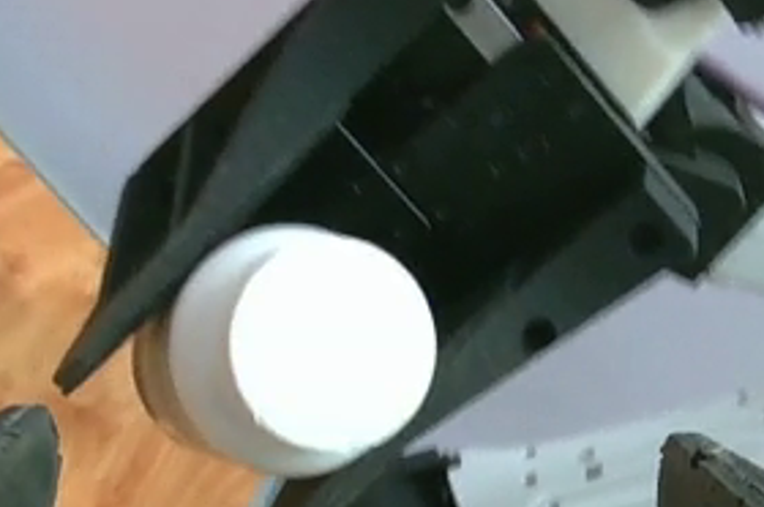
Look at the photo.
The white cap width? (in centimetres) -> 4.9
